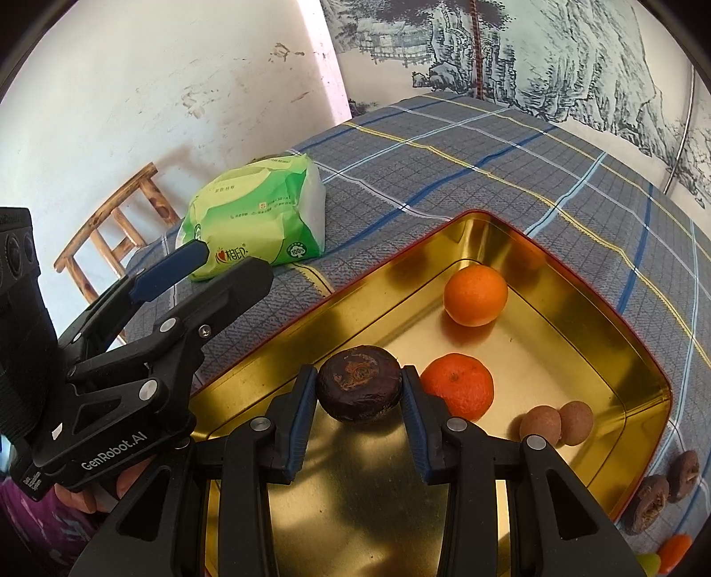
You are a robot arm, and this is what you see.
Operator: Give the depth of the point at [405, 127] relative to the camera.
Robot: roughly 34.4 centimetres
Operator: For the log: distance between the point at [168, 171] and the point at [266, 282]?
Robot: roughly 84.6 centimetres
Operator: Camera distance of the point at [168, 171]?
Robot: roughly 62.7 centimetres
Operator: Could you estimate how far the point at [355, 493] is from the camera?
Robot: roughly 12.2 centimetres
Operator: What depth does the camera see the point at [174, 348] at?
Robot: roughly 7.1 centimetres
